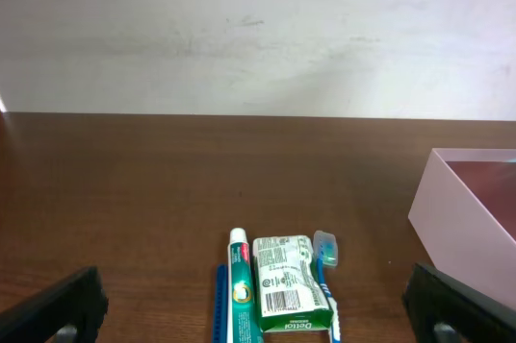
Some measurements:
Input: Assuming the fingertips can cover 10 centimetres in a straight line, is the toothpaste tube at <237, 284> close enough for them to reach? Answer yes or no.
Output: no
Input: What direction should the gripper shift laterally to get closer to the green packet at <284, 284>?
Output: right
